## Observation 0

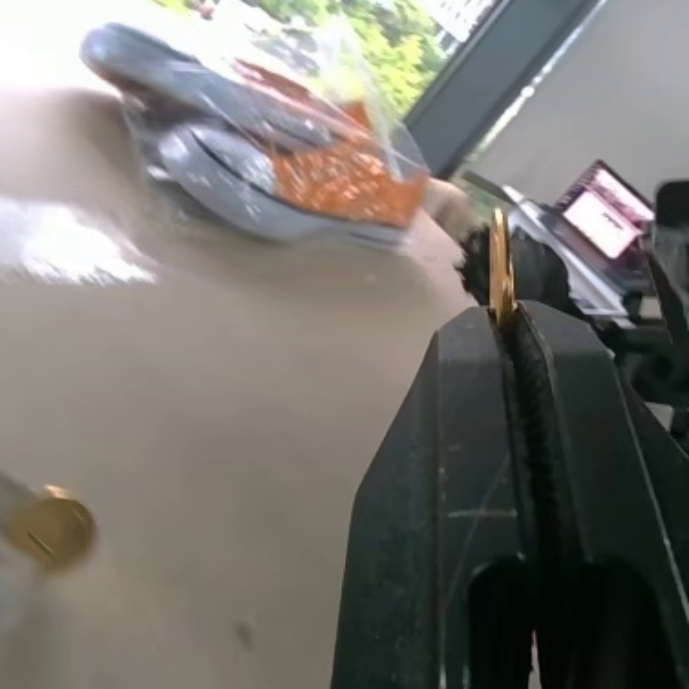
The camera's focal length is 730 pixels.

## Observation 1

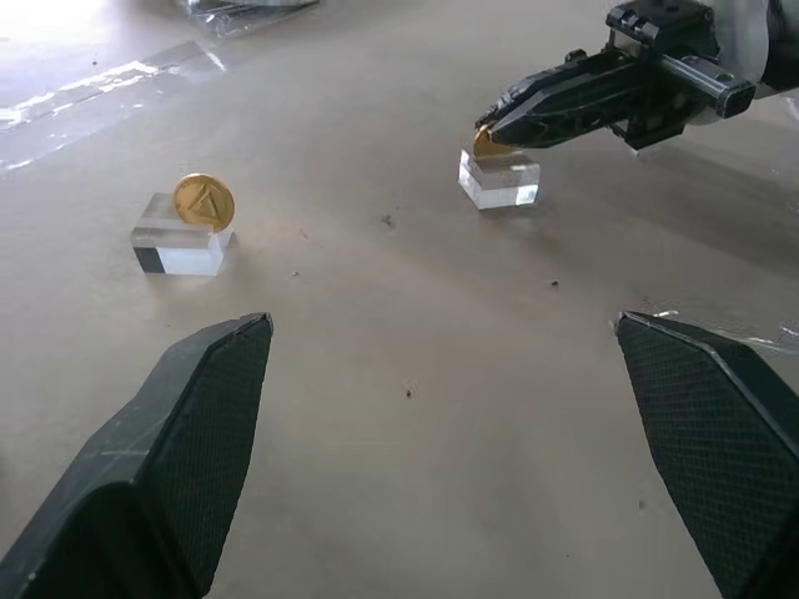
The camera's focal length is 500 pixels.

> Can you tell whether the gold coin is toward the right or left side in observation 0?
Left
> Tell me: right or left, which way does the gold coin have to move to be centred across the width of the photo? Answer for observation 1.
Right
